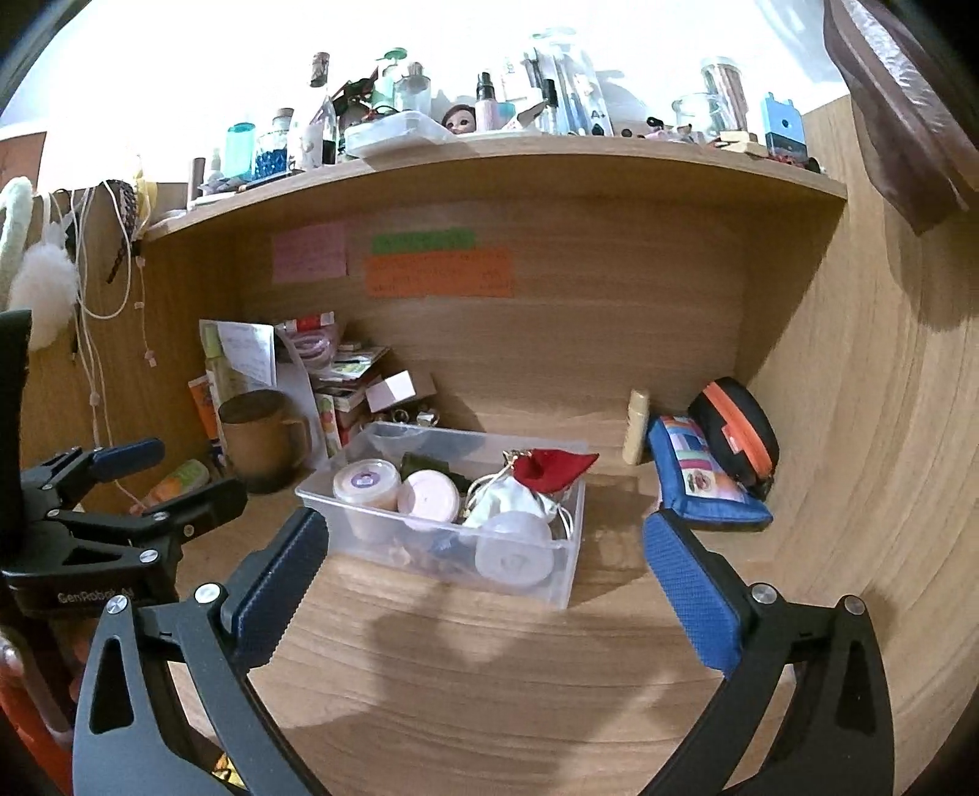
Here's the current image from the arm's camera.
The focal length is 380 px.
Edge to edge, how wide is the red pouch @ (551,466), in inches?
2.6 in
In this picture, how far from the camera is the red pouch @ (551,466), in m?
0.337 m
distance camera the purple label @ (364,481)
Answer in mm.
349 mm
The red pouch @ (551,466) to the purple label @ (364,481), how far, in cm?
17.7 cm
